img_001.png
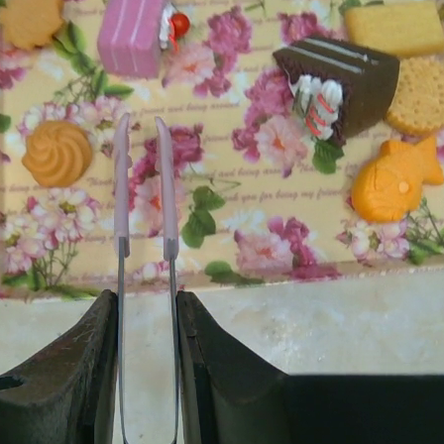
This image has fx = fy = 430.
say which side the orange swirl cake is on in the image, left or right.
left
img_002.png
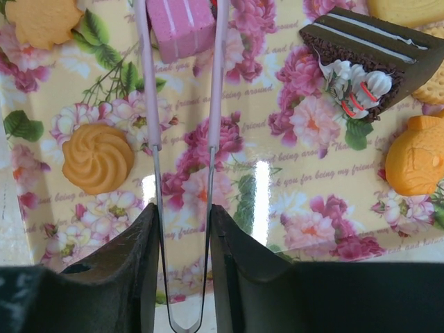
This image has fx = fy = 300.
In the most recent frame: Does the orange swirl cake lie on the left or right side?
left
